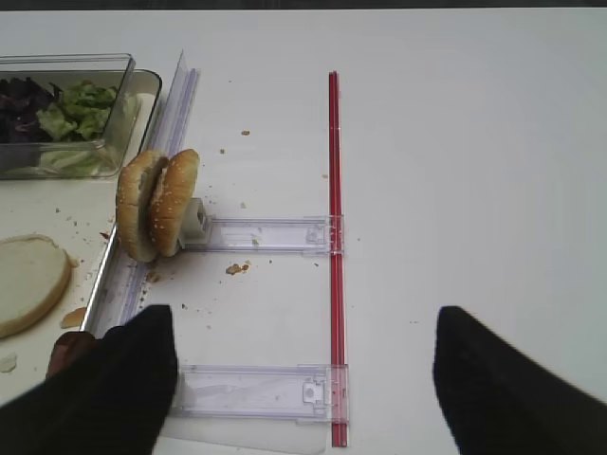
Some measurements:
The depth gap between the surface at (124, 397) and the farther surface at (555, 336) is 0.259 m.
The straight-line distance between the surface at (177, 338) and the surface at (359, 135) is 0.269 m.
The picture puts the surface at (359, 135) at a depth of 0.485 m.
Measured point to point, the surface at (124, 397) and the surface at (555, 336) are 0.346 m apart.
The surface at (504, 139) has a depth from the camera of 0.475 m.
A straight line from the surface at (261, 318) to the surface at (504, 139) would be 0.306 m long.
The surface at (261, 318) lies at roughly 0.363 m from the camera.
